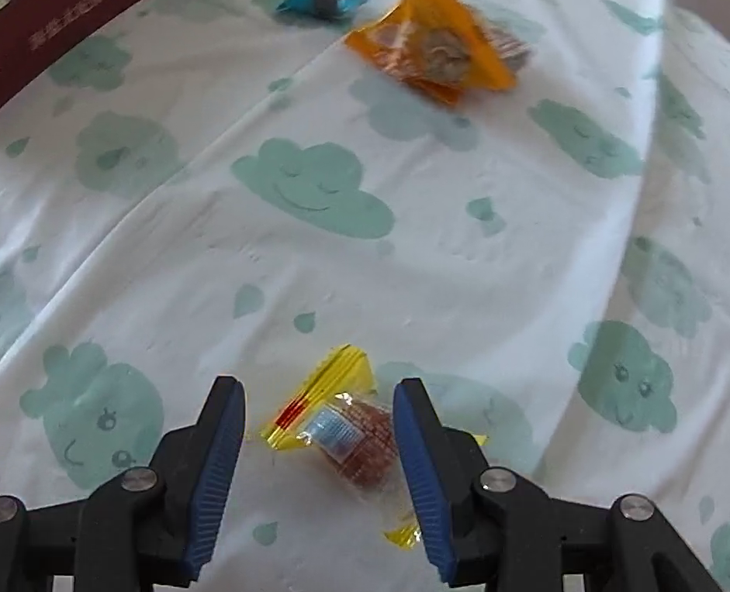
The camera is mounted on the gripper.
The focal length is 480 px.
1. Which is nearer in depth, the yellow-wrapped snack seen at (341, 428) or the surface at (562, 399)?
The yellow-wrapped snack seen at (341, 428) is nearer the lens.
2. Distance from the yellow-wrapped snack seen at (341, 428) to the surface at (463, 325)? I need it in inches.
It comes to 2.6 in.
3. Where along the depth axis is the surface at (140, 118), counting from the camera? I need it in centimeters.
Its depth is about 19.7 cm.
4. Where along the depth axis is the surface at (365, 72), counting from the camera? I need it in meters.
It's about 0.228 m away.
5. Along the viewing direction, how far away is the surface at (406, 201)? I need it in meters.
Approximately 0.196 m.
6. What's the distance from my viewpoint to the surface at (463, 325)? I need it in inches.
Approximately 6.9 in.
